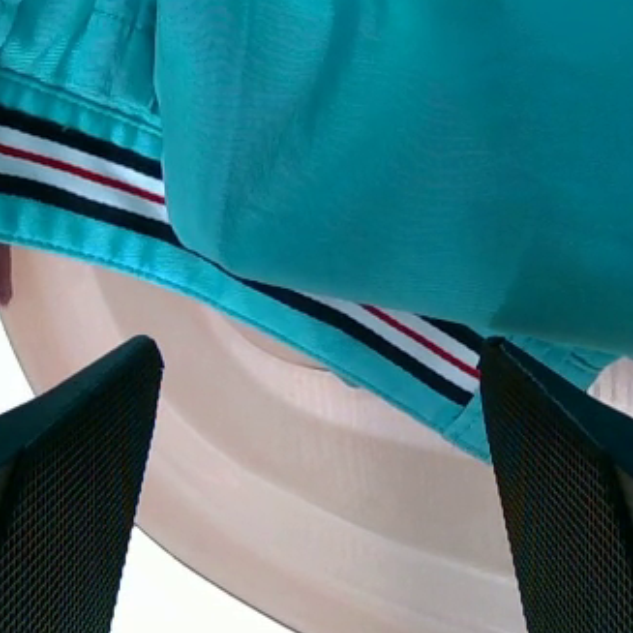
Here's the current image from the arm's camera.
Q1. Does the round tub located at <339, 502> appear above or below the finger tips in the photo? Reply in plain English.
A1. In the photo, the round tub located at <339, 502> is below the finger tips.

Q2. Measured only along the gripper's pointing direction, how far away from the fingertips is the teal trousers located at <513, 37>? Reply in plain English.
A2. Close to 1.7 inches.

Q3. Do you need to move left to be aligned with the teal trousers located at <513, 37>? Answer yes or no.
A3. no

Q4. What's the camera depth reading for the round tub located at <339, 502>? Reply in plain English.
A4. It's roughly 7.7 inches from the lens.

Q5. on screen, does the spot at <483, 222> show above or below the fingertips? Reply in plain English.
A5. The spot at <483, 222> appears above the fingertips in the picture.

